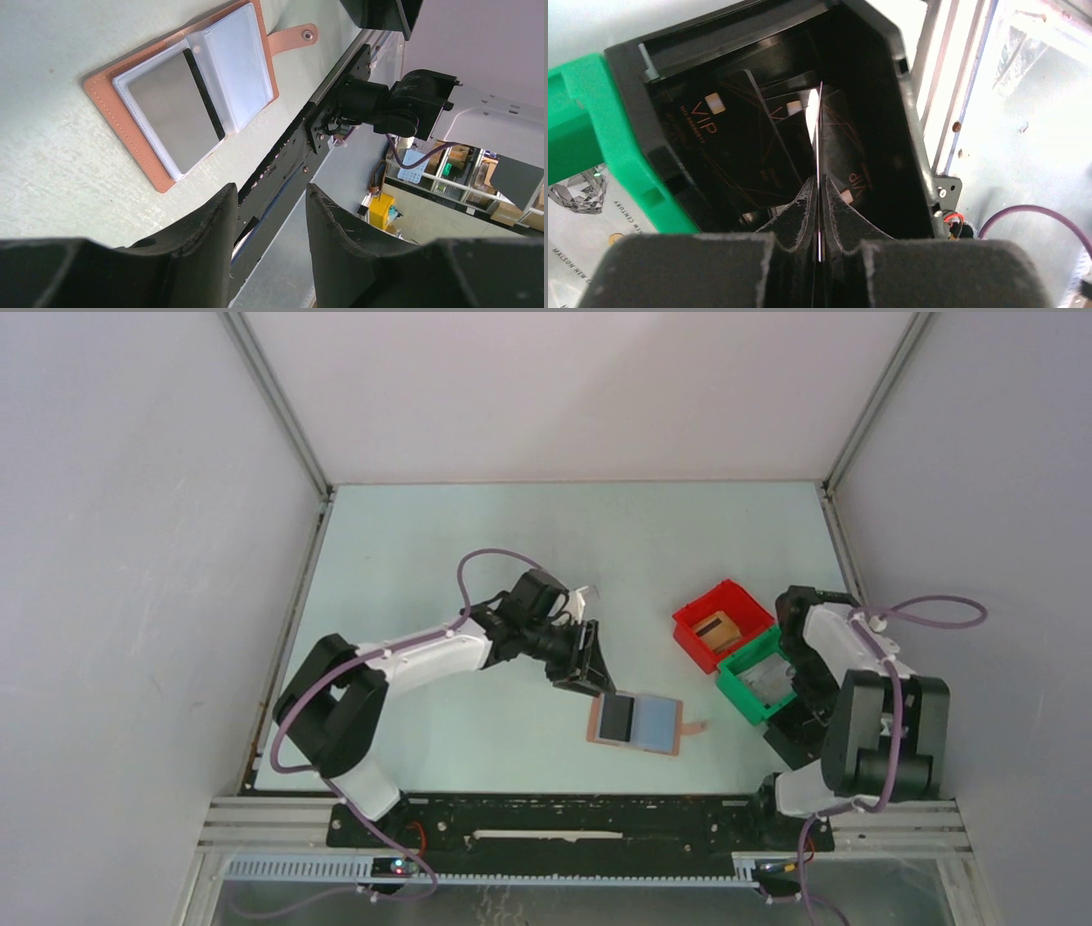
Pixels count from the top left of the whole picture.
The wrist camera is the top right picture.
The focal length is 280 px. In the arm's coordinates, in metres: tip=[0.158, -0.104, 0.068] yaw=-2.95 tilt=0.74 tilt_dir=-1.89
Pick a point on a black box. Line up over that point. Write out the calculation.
Black box: at (897, 96)
Spot straight below the gripper: (801, 170)
Gap right in the image ≈ 0.036 m
Gap up in the image ≈ 0.047 m
Image right, in the arm's axes = (cos(yaw), sin(yaw)) = (cos(-2.95), sin(-2.95)) = (-0.982, -0.190)
Image up, in the arm's axes = (-sin(yaw), cos(yaw)) = (0.190, -0.982)
Move = gap right · image right + gap up · image up = 0.036 · (-0.982, -0.190) + 0.047 · (0.190, -0.982) = (-0.026, -0.053) m
New position = tip + move = (0.158, -0.104) + (-0.026, -0.053) = (0.132, -0.157) m
Length of the move = √((-0.026)² + (-0.053)²) = 0.059 m
Lined up before the move (within 0.02 m)? 0.059 ≥ 0.02, so no
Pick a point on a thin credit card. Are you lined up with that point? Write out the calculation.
Thin credit card: at (818, 128)
Spot straight below the gripper: (801, 170)
Gap right in the image ≈ 0.012 m
Gap up in the image ≈ 0.026 m
Image right, in the arm's axes = (cos(yaw), sin(yaw)) = (cos(-2.95), sin(-2.95)) = (-0.982, -0.190)
Image up, in the arm's axes = (-sin(yaw), cos(yaw)) = (0.190, -0.982)
Move = gap right · image right + gap up · image up = 0.012 · (-0.982, -0.190) + 0.026 · (0.190, -0.982) = (-0.007, -0.028) m
New position = tip + move = (0.158, -0.104) + (-0.007, -0.028) = (0.151, -0.132) m
Length of the move = √((-0.007)² + (-0.028)²) = 0.029 m
Lined up (within 0.02 m)? 0.029 ≥ 0.02, so no
